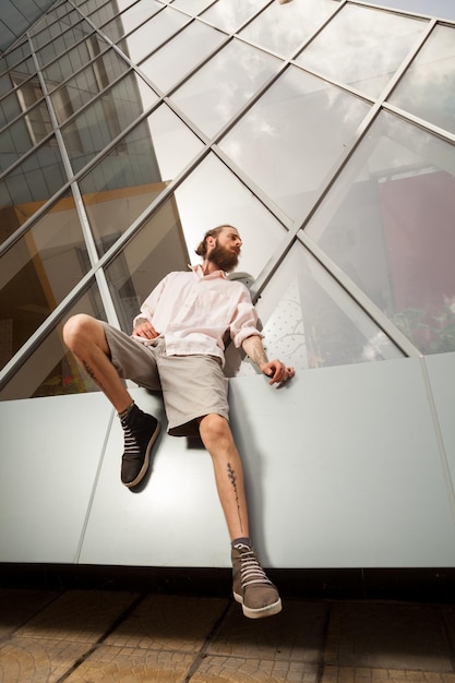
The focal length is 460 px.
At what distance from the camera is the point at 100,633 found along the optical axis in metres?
2.08

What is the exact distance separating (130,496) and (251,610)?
33.2 inches

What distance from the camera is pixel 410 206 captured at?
11.6 feet

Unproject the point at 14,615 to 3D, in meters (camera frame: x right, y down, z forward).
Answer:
(-1.07, 1.38, 2.30)

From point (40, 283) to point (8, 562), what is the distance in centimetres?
248

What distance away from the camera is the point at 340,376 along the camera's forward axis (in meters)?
2.33

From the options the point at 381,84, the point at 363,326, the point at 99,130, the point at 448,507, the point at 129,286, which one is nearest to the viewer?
the point at 448,507

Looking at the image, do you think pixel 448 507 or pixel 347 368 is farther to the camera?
pixel 347 368

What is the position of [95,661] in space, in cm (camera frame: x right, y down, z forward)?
(-54, 132, 188)

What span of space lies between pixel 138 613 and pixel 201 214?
122 inches

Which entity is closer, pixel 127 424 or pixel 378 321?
pixel 127 424

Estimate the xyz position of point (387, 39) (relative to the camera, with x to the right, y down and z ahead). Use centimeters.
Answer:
(207, -389, 589)

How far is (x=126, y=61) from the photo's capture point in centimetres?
721

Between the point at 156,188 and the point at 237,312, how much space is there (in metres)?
2.42

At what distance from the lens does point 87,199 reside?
4918mm

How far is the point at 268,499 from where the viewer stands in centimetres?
205

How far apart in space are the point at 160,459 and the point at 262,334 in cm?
93

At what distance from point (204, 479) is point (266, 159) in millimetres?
3387

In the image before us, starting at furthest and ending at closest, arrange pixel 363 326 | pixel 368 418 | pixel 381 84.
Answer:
pixel 381 84 > pixel 363 326 > pixel 368 418

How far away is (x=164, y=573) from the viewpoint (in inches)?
81.4

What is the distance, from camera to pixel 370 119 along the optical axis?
455 cm

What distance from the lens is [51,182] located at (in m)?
5.28
